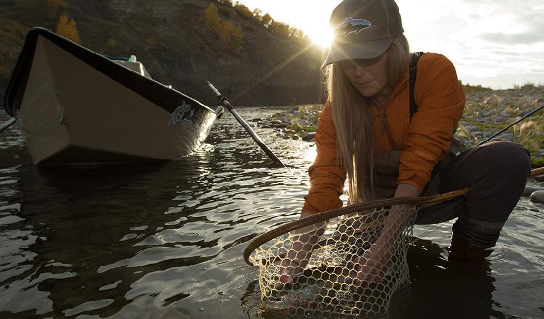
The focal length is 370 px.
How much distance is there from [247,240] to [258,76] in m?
58.7

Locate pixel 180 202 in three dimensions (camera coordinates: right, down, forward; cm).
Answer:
(-106, 50, 429)

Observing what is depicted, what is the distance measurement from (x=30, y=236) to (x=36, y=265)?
0.68 metres

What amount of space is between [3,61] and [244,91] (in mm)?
31982

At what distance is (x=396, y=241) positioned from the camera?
6.29 ft

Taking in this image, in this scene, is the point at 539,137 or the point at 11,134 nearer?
the point at 539,137

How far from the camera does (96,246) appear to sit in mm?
2949

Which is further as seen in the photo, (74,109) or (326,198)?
(74,109)

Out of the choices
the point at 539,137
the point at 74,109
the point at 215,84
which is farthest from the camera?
the point at 215,84

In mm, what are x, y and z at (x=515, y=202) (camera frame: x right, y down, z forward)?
(1511, 264, 2275)

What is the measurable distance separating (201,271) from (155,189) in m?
2.58

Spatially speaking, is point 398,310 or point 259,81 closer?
point 398,310

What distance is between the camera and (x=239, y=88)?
56688mm

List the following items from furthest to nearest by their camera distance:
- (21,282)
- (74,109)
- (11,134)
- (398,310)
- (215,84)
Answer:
(215,84)
(11,134)
(74,109)
(21,282)
(398,310)

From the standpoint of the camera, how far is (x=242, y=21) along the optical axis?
70.5 m

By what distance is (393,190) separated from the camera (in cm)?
258

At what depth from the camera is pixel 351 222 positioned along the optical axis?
211 centimetres

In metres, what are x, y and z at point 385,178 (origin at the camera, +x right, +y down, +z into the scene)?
(0.79, 0.13, 2.55)

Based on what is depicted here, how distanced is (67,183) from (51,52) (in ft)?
6.10

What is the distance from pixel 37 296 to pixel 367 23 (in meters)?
2.52

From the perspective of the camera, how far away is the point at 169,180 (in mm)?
5387

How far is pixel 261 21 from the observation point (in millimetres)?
75000

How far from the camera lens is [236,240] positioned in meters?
3.08
